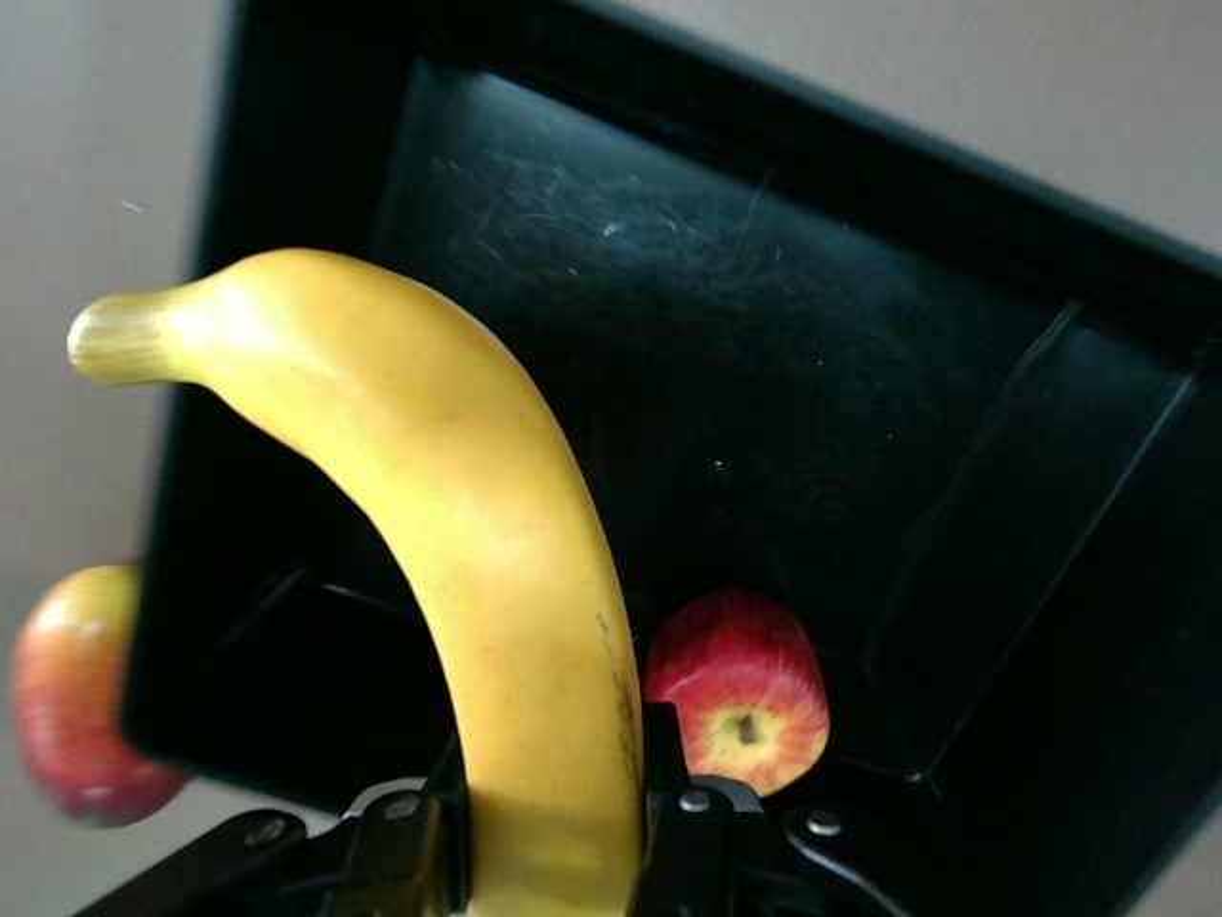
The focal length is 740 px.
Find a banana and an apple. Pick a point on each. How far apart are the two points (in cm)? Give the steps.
Banana: pixel (350, 362), depth ≈ 11.5 cm
Apple: pixel (732, 660), depth ≈ 26.5 cm
Difference across the image ≈ 11.9 cm
Depth difference = 26.5 − 11.5 = 15.0 cm
Straight-line distance = √(difference across the image² + depth difference²) = √(11.9² + 15.0²) = 19.1 cm
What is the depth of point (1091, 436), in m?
0.284
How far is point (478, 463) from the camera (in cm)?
11.5
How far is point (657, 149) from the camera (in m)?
0.254
